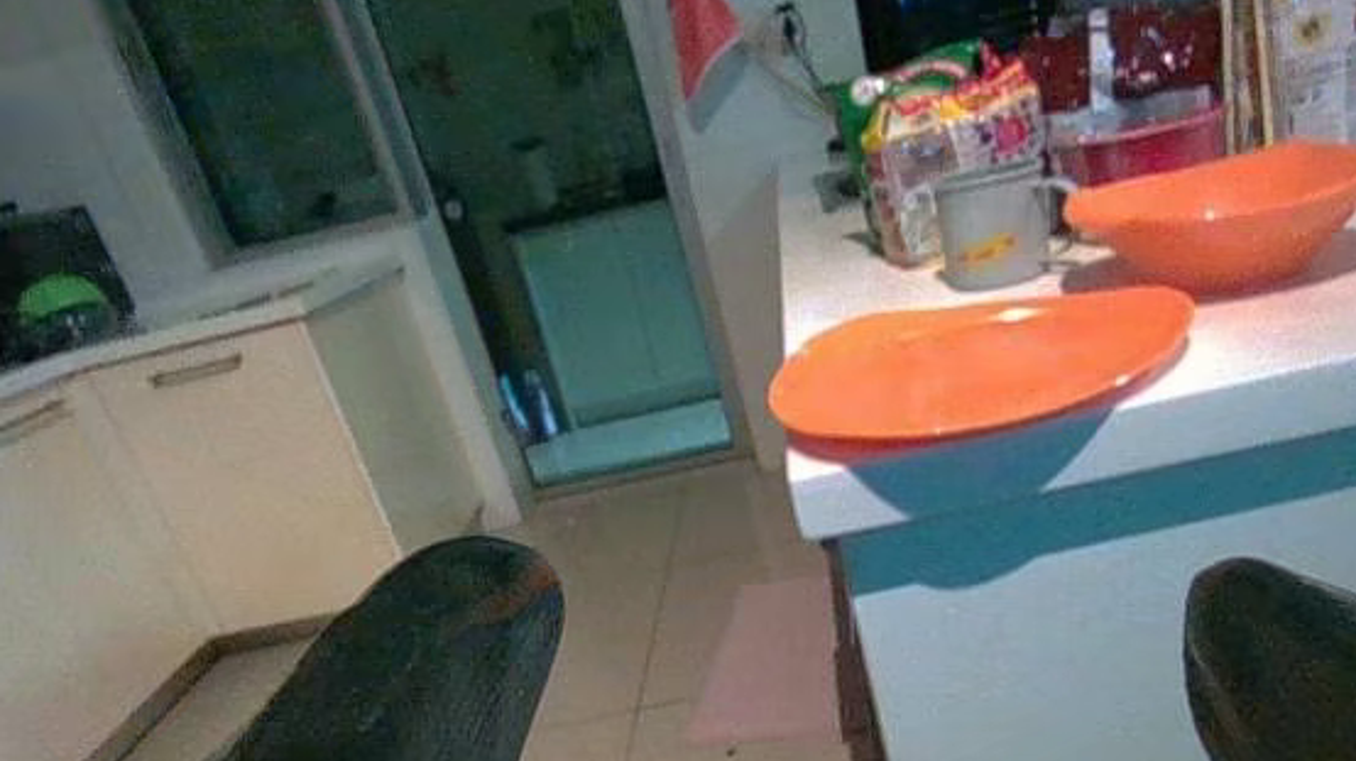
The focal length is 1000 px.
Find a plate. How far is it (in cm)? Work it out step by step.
Position in the image: (960, 382)
Endpoints: (770, 389), (1177, 348)
Apparent span = sqrt((1177 - 770)**2 + (389 - 348)**2) = 409 px
True span ~ 21.5 cm
Depth = focal length * true span / apparent span = 1000 * 21.5 / 409 = 52.6 cm
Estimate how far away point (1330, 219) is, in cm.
54.6
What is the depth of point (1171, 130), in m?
0.717
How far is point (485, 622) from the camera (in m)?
0.084
